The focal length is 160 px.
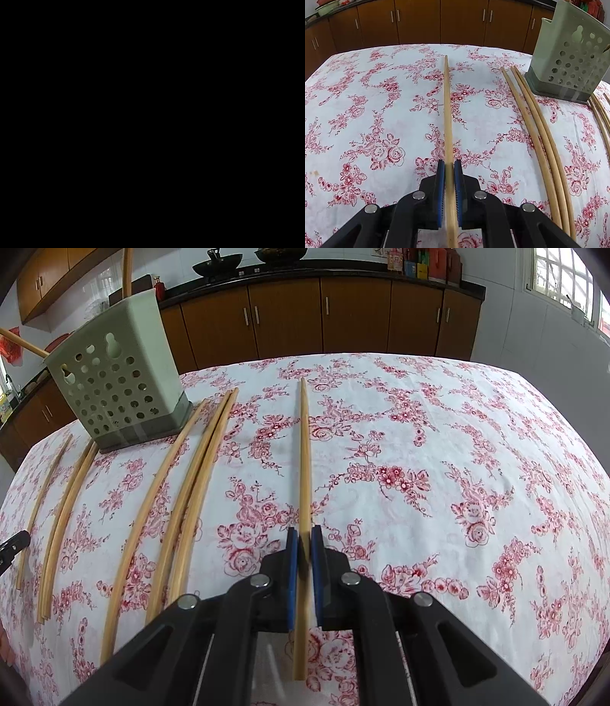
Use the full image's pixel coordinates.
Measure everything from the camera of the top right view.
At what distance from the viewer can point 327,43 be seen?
0.963 meters

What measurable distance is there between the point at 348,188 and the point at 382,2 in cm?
139.4

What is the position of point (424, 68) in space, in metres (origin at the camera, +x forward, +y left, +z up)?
(0.222, 0.049, 0.085)

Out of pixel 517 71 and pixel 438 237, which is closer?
pixel 438 237

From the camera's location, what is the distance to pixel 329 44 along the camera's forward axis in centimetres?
99.6

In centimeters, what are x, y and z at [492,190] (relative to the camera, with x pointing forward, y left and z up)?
(11.7, -2.9, -5.4)

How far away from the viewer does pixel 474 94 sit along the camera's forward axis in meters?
0.190

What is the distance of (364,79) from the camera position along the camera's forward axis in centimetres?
20.4

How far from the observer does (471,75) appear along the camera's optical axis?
0.217 meters

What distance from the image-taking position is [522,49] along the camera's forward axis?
1.218 meters

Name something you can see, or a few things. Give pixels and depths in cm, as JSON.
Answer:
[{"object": "white cloth", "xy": [353, 103], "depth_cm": 17.0}, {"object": "pale green holder", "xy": [573, 62], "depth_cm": 15.5}]

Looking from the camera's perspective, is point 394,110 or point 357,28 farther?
point 357,28

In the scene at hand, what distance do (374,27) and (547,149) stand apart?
1.496 meters

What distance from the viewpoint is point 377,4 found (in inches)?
34.38

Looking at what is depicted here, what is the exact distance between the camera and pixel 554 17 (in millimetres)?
126

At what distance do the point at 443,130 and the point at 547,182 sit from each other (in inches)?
4.46

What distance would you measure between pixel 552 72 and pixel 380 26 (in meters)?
1.401

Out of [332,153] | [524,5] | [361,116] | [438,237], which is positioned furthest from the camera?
[524,5]
